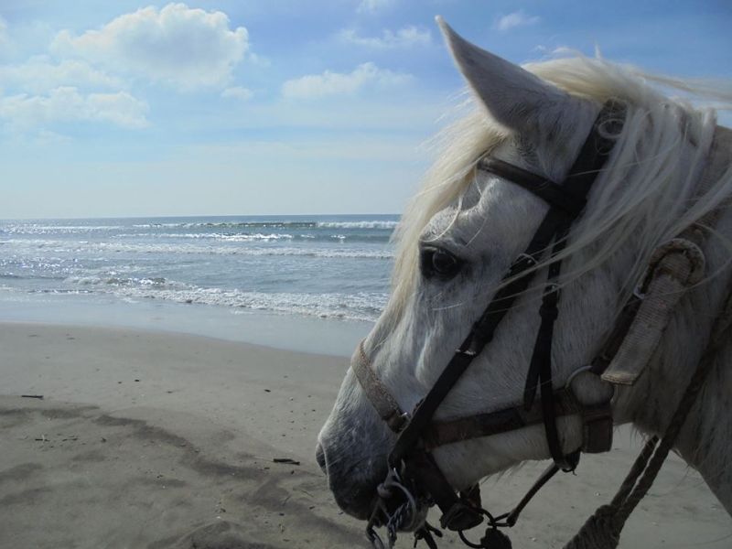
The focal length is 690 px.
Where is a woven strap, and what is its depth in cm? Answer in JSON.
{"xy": [377, 392], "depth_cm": 84.4}
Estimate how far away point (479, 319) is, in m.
0.769
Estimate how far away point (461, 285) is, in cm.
78.0
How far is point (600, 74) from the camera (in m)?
0.808
